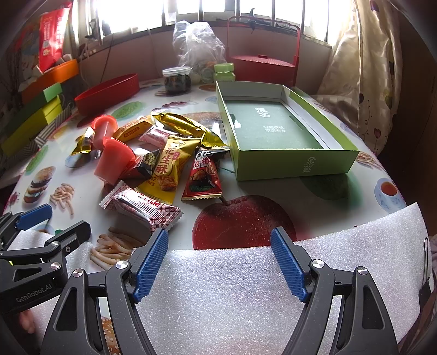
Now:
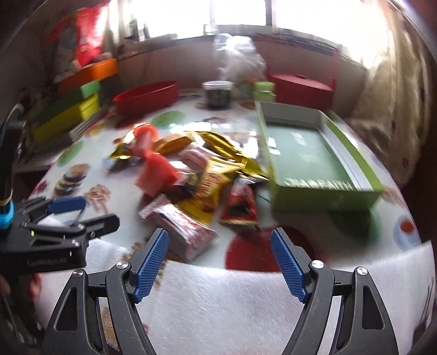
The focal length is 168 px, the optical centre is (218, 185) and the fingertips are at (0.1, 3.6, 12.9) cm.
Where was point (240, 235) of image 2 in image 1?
[206, 210]
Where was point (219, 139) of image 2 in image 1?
[177, 119]
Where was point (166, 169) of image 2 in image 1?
[125, 154]
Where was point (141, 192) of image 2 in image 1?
[102, 182]
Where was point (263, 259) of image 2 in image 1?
[234, 233]
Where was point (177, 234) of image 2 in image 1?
[139, 218]
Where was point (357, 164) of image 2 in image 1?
[326, 130]
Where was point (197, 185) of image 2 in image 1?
[154, 164]
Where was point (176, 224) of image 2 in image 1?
[139, 208]
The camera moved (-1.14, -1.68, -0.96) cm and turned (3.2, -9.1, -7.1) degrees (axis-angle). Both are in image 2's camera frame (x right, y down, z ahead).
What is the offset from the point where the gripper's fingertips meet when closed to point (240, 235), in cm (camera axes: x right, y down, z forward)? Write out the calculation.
Same point in image 1: (206, 210)
Lens distortion: too large to triangulate
Estimated depth ≈ 15.1 cm
Right of the camera ≈ 2.1 cm
Down from the camera ≈ 4.6 cm
Offset = (right, down, depth) − fingertips = (2.1, 4.6, 15.1) − (0.1, 3.6, 12.9) = (2.0, 1.0, 2.2) cm
Would closing now pinch that exact spot? no
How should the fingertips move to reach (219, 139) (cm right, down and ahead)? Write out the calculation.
Same point in image 1: (177, 119)
Lens distortion: too large to triangulate
Estimated depth ≈ 23.2 cm
Right of the camera ≈ 0.2 cm
Down from the camera ≈ -6.5 cm
Offset = (right, down, depth) − fingertips = (0.2, -6.5, 23.2) − (0.1, 3.6, 12.9) = (0.1, -10.1, 10.3) cm
Would closing now pinch that exact spot? no
